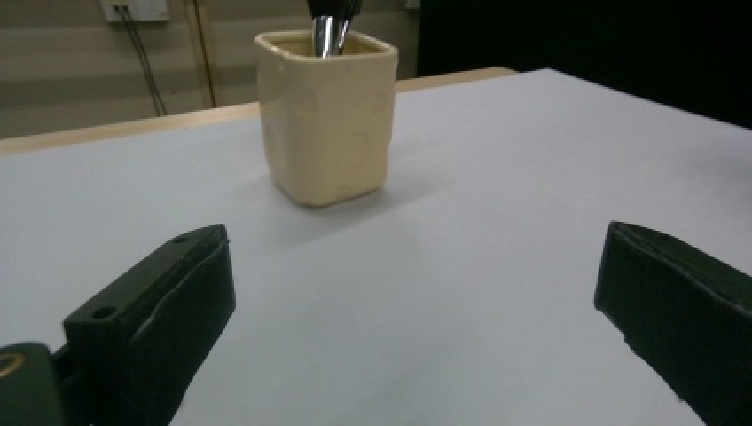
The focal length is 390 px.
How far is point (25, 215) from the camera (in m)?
0.262
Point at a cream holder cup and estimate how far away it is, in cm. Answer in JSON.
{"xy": [325, 94], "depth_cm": 23.6}
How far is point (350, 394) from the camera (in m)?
0.173
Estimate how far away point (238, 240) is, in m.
0.254
